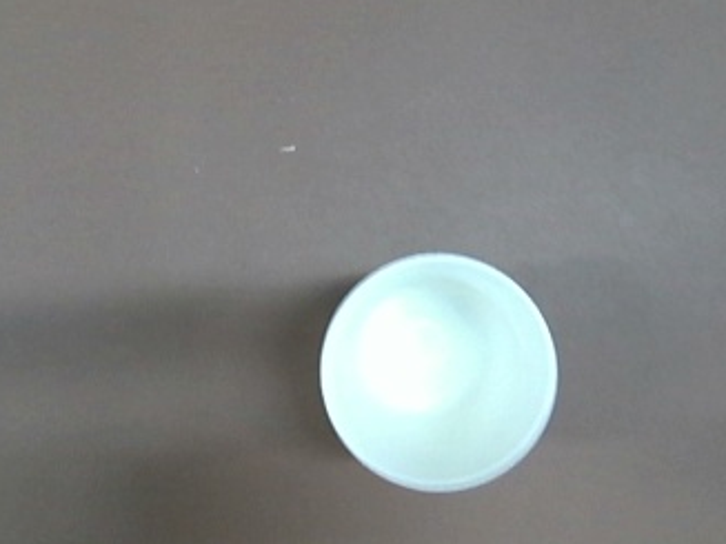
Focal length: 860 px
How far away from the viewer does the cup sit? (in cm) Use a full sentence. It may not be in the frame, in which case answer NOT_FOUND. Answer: The camera sees the cup at a depth of 34.5 centimetres.
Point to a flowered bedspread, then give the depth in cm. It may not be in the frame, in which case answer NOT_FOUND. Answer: NOT_FOUND
